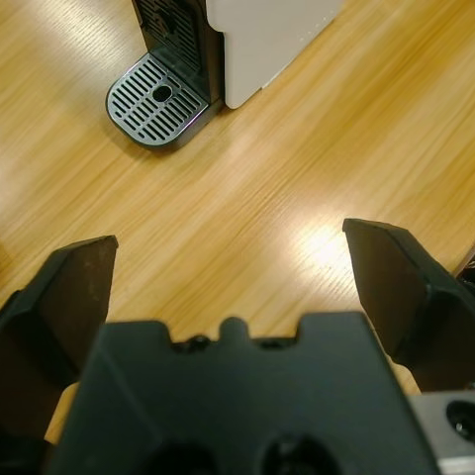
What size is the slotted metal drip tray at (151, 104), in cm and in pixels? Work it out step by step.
Real span ≈ 7.5 cm
Opposite edges: (125, 132), (179, 78)
Span in the image = √((179 - 125)² + (132 - 78)²) = 76 px
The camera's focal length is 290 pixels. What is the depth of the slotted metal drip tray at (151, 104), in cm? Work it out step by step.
Depth = focal length · real span / span in the image = 290 · 7.5 / 76 = 28.6 cm
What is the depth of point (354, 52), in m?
0.32
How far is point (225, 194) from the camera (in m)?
0.30
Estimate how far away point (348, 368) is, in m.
0.05
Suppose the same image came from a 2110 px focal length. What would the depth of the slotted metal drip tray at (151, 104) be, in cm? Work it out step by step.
Depth = focal length · real span / span in the image = 2110 · 7.5 / 76 = 208.2 cm
